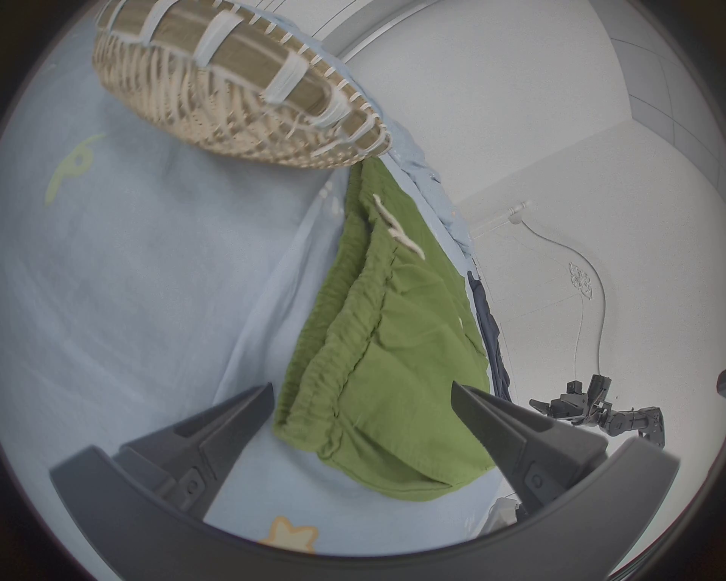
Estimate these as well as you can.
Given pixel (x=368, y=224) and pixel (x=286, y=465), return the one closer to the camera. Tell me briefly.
Pixel (x=368, y=224) and pixel (x=286, y=465) differ in depth, and the closer of them is pixel (x=286, y=465).
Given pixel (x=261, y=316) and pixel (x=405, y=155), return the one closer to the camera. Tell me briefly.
Pixel (x=261, y=316) and pixel (x=405, y=155) differ in depth, and the closer of them is pixel (x=261, y=316).
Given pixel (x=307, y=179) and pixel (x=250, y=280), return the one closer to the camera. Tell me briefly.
Pixel (x=307, y=179) and pixel (x=250, y=280) differ in depth, and the closer of them is pixel (x=250, y=280).
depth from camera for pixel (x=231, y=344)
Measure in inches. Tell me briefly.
From the viewpoint of this photo, pixel (x=231, y=344) is 3.0 inches away.
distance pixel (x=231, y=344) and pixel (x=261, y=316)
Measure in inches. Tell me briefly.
Going straight from pixel (x=231, y=344) to pixel (x=261, y=316) covers 0.8 inches.
